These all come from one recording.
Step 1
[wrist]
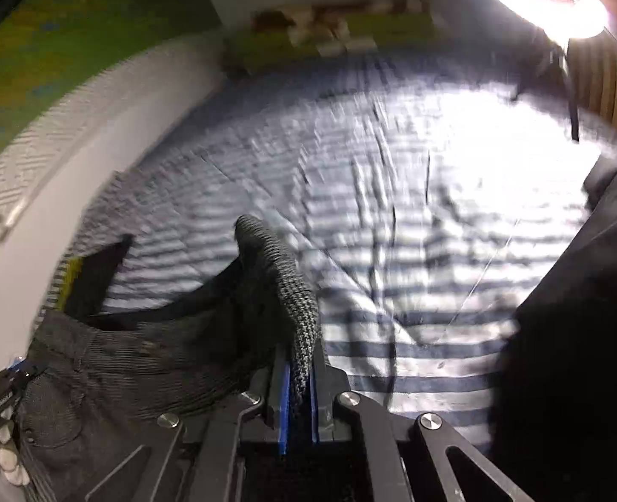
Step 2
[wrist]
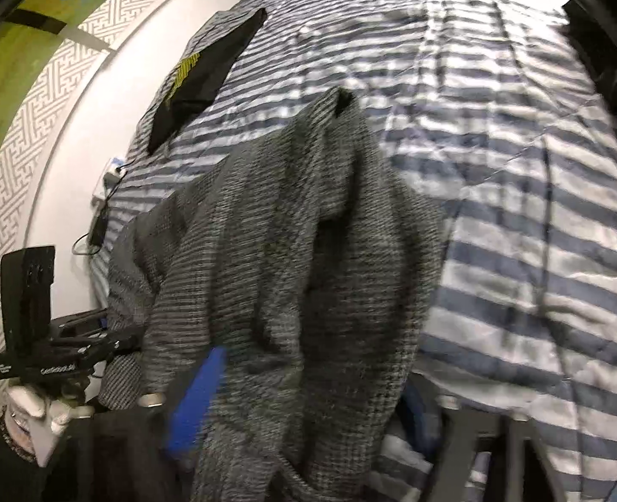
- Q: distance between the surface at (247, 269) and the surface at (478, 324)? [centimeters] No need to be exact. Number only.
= 11
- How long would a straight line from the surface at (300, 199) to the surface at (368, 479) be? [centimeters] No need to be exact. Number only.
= 14
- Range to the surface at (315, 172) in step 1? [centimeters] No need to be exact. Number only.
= 29
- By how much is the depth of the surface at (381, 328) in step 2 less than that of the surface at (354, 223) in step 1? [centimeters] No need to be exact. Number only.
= 13
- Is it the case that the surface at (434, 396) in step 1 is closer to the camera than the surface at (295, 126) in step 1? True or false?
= true
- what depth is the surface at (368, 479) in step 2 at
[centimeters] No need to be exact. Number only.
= 9
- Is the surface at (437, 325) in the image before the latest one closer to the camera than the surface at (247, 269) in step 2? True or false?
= false
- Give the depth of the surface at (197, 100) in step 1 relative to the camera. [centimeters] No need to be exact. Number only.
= 98
